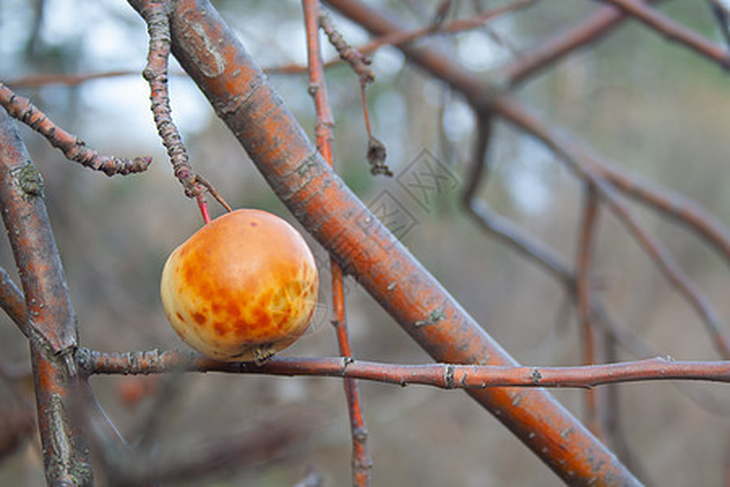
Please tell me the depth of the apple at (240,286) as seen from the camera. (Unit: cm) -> 30.2 centimetres
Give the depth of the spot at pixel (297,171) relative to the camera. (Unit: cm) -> 35.0 centimetres
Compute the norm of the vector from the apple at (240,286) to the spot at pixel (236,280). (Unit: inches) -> 0.1 inches
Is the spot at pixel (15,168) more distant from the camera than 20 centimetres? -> Yep
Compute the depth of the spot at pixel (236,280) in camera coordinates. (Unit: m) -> 0.303 metres
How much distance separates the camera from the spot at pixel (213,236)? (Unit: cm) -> 30.8 centimetres
